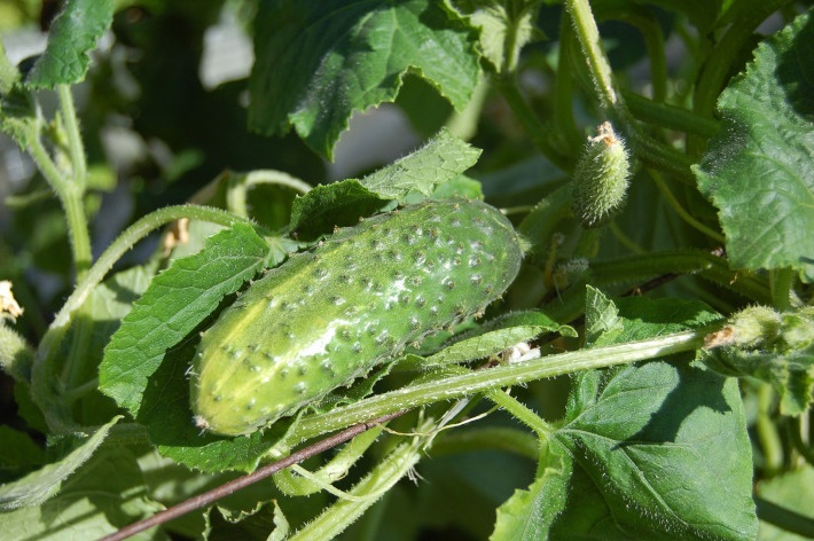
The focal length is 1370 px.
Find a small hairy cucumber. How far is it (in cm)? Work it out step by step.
Position in the image: (349, 310)
Endpoints: (190, 397), (507, 220)
Size in pixels = √((507 - 190)² + (397 - 220)²) = 363 px
Physical size ≈ 9.4 cm
Depth = focal length × physical size / size in pixels = 1370 × 9.4 / 363 = 35.5 cm
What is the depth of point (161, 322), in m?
0.364
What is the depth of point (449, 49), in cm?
42.4
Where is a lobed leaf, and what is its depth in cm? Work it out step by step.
Position in the image: (175, 311)
Endpoints: (102, 391), (251, 228)
Size in pixels = √((251 - 102)² + (391 - 228)²) = 221 px
Physical size ≈ 5.9 cm
Depth = focal length × physical size / size in pixels = 1370 × 5.9 / 221 = 36.6 cm
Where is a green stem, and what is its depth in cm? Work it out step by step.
Position in the image: (499, 378)
Endpoints: (289, 437), (715, 327)
Size in pixels = √((715 - 289)² + (437 - 327)²) = 440 px
Physical size ≈ 11.6 cm
Depth = focal length × physical size / size in pixels = 1370 × 11.6 / 440 = 36.1 cm
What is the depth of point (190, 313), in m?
0.367
